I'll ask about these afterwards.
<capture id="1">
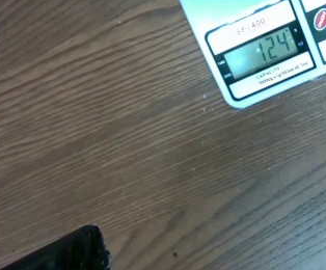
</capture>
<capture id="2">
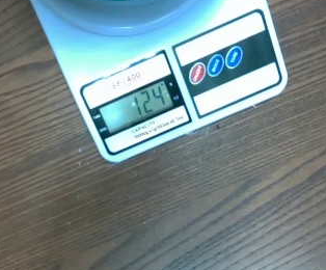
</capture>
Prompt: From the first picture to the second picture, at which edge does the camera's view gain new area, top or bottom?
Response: top

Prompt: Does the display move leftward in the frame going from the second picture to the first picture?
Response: no

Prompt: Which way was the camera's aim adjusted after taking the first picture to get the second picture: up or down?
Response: up

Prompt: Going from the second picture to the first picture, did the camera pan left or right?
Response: left

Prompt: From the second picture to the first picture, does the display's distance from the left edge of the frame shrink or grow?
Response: grow

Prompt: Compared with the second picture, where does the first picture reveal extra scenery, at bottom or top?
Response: bottom

